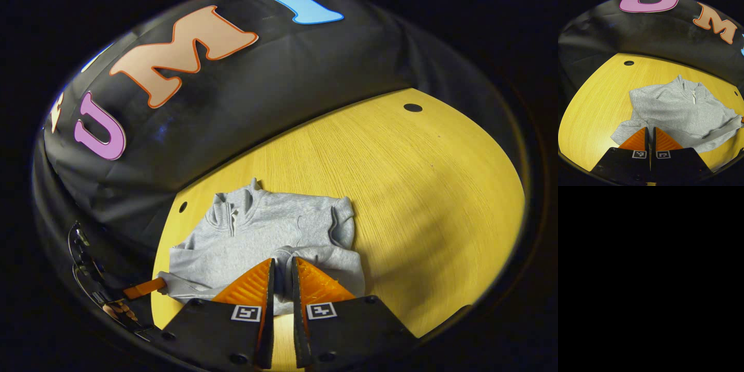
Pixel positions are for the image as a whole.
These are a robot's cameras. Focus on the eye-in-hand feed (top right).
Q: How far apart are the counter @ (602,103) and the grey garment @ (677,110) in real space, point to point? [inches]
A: ~8.8in
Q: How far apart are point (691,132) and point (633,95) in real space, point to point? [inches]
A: ~8.0in
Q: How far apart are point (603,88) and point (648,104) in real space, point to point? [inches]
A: ~6.8in
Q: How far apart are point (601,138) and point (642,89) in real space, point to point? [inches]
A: ~8.3in
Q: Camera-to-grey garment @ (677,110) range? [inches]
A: ~8.8in
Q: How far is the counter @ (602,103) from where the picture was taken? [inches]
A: ~8.6in
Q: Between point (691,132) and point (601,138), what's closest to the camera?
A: point (601,138)
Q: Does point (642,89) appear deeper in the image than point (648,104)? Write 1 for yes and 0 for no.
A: 1
